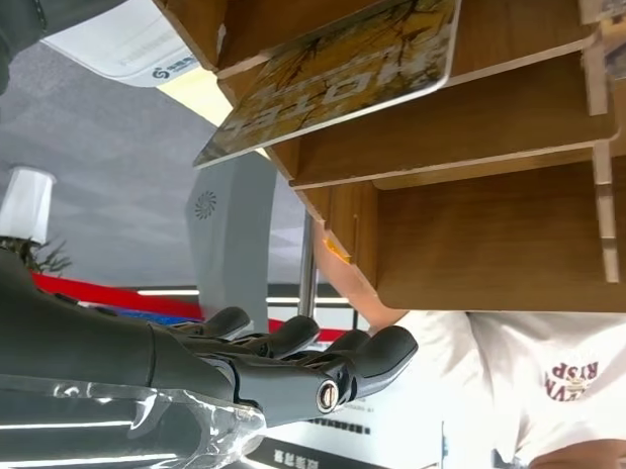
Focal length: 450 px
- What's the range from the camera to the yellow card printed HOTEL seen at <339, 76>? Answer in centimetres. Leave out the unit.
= 8.6
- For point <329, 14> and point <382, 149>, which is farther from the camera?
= point <382, 149>
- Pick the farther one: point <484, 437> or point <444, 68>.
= point <484, 437>
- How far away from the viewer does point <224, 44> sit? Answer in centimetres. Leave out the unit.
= 13.7
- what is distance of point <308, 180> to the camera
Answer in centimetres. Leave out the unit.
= 17.0
